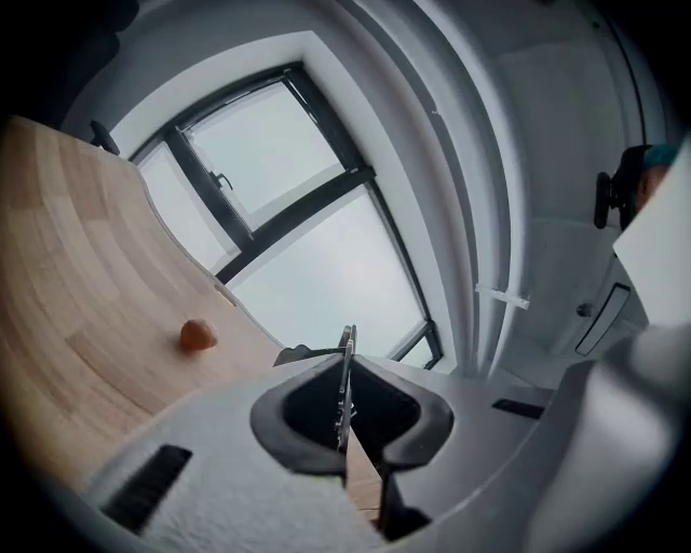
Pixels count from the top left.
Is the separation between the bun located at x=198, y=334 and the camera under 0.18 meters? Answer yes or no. no
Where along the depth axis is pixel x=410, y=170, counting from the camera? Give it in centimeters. Depth: 77.5 centimeters.
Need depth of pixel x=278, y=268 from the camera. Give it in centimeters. Roughly 96.4 centimeters from the viewpoint.
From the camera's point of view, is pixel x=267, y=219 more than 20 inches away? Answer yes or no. yes
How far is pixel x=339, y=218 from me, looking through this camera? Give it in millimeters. 1048 millimeters from the camera.
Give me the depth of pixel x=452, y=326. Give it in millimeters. I'd estimate 1456 millimeters.
